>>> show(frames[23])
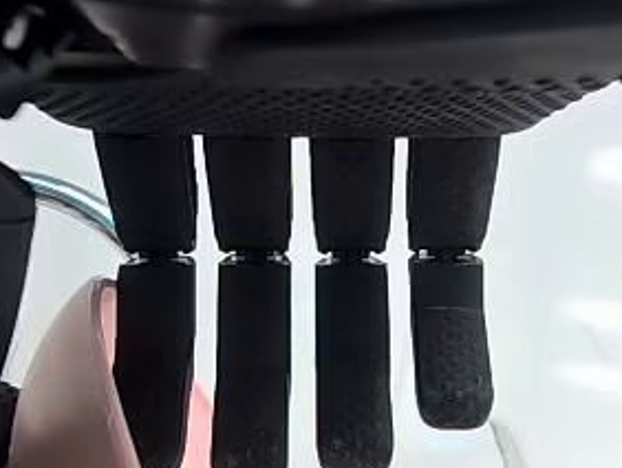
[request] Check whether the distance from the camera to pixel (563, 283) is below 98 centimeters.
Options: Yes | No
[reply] Yes
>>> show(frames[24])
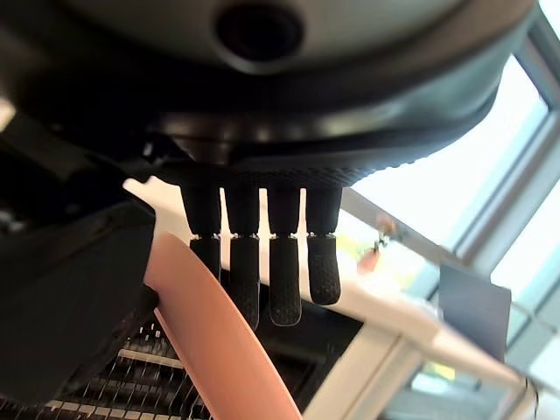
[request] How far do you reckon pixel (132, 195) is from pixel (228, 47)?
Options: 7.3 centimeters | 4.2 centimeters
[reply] 4.2 centimeters
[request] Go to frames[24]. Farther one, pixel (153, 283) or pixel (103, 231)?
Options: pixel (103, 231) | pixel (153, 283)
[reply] pixel (153, 283)
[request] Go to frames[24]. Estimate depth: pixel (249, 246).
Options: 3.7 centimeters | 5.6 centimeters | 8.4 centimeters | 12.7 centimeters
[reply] 12.7 centimeters
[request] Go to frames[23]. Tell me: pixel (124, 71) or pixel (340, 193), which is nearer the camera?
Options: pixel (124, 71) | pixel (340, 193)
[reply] pixel (124, 71)
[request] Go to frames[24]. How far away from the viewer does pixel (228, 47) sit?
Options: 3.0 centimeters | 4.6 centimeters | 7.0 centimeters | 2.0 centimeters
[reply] 4.6 centimeters
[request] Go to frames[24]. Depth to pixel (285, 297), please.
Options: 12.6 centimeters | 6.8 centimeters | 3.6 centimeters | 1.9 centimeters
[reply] 12.6 centimeters
